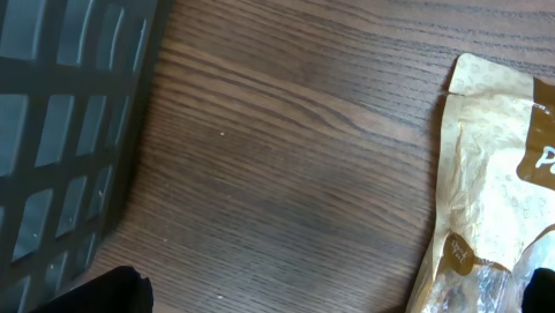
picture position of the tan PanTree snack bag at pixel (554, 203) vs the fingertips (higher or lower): higher
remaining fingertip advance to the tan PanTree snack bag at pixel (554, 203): 9.7 centimeters
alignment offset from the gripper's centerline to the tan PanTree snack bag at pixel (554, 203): 12.3 centimeters to the right, 3.7 centimeters down
